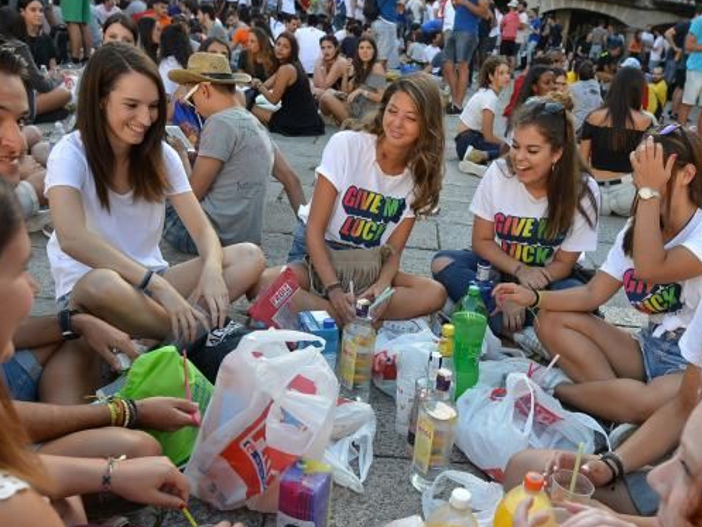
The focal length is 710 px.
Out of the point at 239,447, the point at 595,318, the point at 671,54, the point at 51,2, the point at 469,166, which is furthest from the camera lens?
the point at 671,54

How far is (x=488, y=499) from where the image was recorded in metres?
2.27

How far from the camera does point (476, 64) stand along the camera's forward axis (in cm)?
1684

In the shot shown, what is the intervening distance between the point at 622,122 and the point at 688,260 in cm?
371

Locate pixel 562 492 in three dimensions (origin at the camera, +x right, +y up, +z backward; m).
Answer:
(0.65, -0.70, -2.08)

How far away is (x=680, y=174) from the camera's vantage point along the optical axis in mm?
3227

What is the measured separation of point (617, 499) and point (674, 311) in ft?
4.12

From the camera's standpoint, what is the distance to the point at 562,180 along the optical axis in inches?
148

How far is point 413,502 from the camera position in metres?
2.58

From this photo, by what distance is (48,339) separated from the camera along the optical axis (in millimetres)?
2762

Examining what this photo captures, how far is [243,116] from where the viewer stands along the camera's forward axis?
4.42 meters

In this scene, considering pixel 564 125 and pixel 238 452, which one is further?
pixel 564 125

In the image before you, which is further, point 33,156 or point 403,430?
point 33,156

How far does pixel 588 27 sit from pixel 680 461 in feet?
108

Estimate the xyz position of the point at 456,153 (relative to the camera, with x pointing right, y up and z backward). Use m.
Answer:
(1.26, 1.28, -8.32)

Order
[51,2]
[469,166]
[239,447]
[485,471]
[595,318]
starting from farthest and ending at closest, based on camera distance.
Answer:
[51,2], [469,166], [595,318], [485,471], [239,447]

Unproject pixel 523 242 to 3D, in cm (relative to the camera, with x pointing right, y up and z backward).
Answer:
(97, 12, -392)

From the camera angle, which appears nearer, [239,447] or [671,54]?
[239,447]

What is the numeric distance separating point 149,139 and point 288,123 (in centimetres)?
527

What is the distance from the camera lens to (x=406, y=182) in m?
3.87

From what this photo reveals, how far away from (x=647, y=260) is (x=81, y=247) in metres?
2.47

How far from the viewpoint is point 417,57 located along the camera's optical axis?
13335 millimetres

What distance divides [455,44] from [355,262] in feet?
26.4
